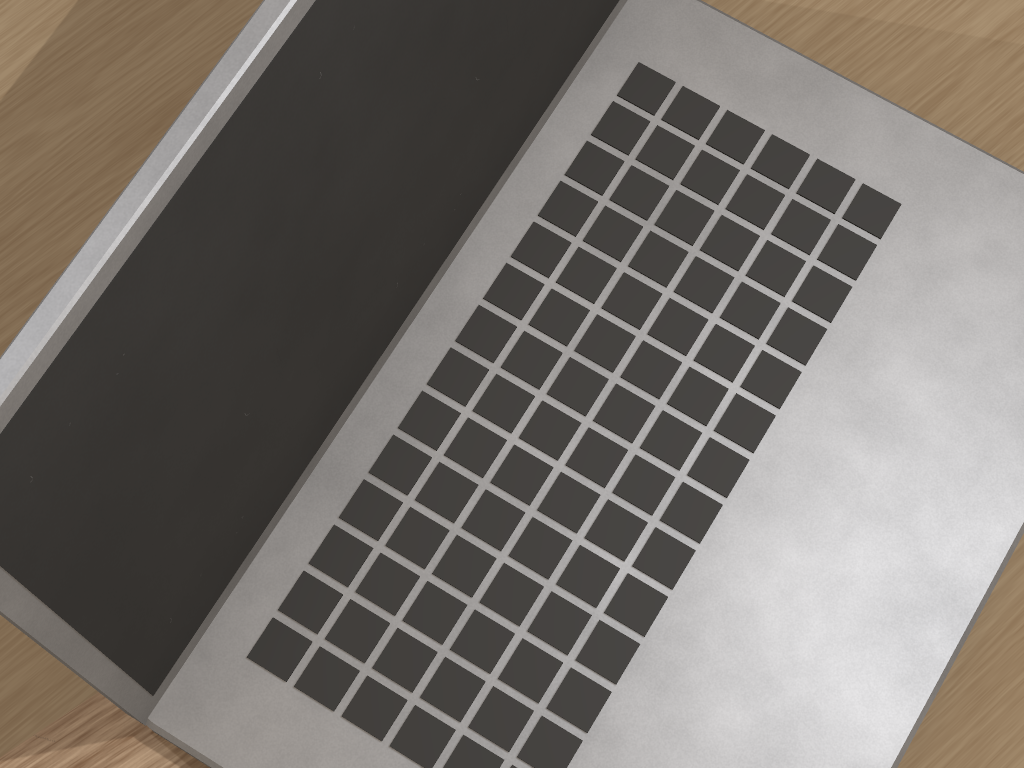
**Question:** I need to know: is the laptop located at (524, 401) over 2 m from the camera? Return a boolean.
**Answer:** False

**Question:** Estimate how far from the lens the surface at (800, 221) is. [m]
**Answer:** Approximately 0.705 m

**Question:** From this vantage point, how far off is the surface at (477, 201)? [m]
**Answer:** Approximately 0.692 m

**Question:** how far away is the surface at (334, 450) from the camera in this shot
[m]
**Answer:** Approximately 0.678 m

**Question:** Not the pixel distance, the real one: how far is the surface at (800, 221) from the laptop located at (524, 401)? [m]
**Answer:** Approximately 0.122 m

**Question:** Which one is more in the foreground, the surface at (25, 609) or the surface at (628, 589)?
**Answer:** The surface at (25, 609)

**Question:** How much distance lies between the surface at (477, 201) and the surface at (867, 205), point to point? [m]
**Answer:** Approximately 0.143 m

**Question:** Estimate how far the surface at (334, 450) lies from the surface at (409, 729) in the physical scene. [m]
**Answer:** Approximately 0.101 m

